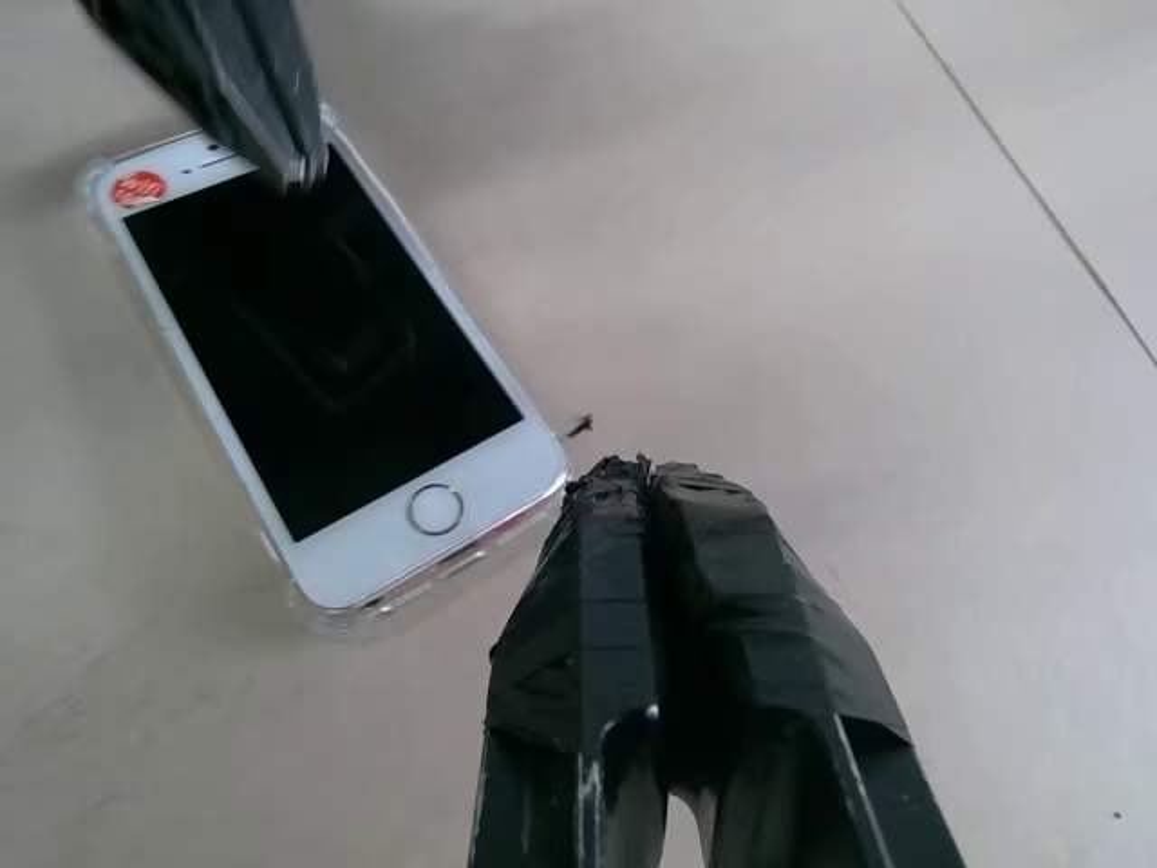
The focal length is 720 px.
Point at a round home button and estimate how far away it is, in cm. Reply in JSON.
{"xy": [436, 505], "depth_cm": 14.4}
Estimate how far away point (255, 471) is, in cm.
14.0
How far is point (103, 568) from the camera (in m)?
0.133
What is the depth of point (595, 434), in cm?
15.5
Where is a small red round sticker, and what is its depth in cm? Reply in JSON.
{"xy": [138, 188], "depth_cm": 16.1}
